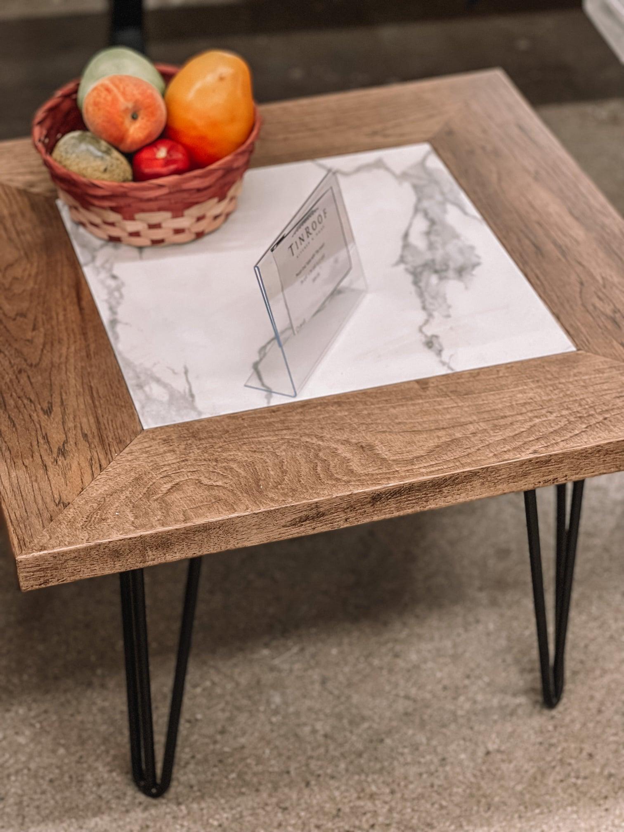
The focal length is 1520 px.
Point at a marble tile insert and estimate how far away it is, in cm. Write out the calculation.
Position in the image: (384, 339)
Edges: (105, 319), (516, 269)
Span in pixels = sqrt((516 - 105)**2 + (319 - 269)**2) = 414 px
Physical span ~ 39.1 cm
Depth = focal length * physical span / span in pixels = 1520 * 39.1 / 414 = 143.6 cm
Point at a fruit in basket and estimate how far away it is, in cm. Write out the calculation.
Position in the image: (211, 106)
Edges: (200, 165), (220, 50)
Span in pixels = sqrt((220 - 200)**2 + (165 - 50)**2) = 117 px
Physical span ~ 10.9 cm
Depth = focal length * physical span / span in pixels = 1520 * 10.9 / 117 = 141.6 cm
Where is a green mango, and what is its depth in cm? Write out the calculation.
Position in the image: (118, 67)
Edges: (82, 73), (154, 66)
Span in pixels = sqrt((154 - 82)**2 + (73 - 66)**2) = 72 px
Physical span ~ 6.9 cm
Depth = focal length * physical span / span in pixels = 1520 * 6.9 / 72 = 145.7 cm
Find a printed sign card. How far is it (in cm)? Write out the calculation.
Position in the image: (308, 289)
Edges: (280, 392), (334, 174)
Span in pixels = sqrt((334 - 280)**2 + (392 - 174)**2) = 225 px
Physical span ~ 20.3 cm
Depth = focal length * physical span / span in pixels = 1520 * 20.3 / 225 = 137.1 cm
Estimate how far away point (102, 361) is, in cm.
137.1
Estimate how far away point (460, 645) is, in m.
1.692
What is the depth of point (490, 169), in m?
1.599
